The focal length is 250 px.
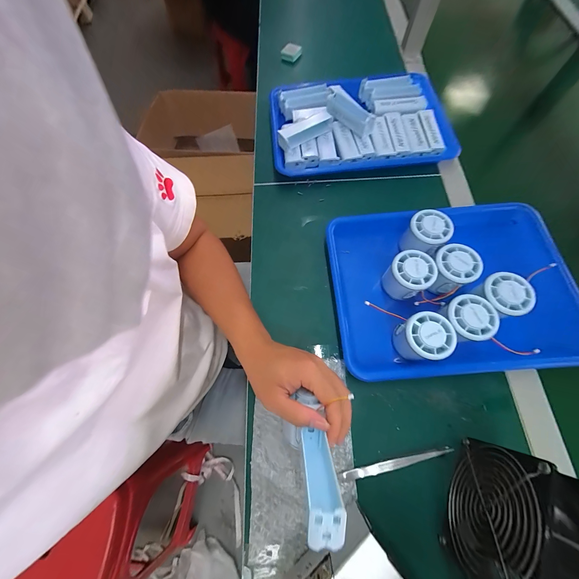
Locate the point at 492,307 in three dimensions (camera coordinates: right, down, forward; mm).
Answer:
(252, 22, 310)

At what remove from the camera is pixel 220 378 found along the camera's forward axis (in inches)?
19.15

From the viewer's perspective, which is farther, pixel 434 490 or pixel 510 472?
pixel 434 490

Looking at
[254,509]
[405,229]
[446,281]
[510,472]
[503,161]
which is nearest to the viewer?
[510,472]

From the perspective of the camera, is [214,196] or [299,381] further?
[214,196]

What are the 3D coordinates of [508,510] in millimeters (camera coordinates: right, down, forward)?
(193, 194, 220)

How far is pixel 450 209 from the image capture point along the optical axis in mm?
409

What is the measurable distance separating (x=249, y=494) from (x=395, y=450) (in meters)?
0.18

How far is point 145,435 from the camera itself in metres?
0.30

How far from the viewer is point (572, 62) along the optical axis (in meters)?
0.67

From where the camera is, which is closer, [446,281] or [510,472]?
[510,472]

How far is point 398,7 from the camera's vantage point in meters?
0.68

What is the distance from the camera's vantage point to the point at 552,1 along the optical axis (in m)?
1.12

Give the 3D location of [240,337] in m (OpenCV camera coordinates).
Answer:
(-0.062, 0.060, 0.313)

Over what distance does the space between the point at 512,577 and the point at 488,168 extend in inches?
39.05

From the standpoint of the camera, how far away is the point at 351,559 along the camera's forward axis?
0.21m

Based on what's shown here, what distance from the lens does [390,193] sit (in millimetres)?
483

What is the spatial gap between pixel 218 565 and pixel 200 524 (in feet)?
0.42

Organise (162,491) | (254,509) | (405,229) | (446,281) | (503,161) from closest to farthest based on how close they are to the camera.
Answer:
(254,509)
(446,281)
(405,229)
(503,161)
(162,491)

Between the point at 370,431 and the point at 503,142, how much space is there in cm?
100.5

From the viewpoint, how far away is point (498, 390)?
330 millimetres

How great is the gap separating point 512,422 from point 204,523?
1.02 m

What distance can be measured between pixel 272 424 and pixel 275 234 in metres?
0.31
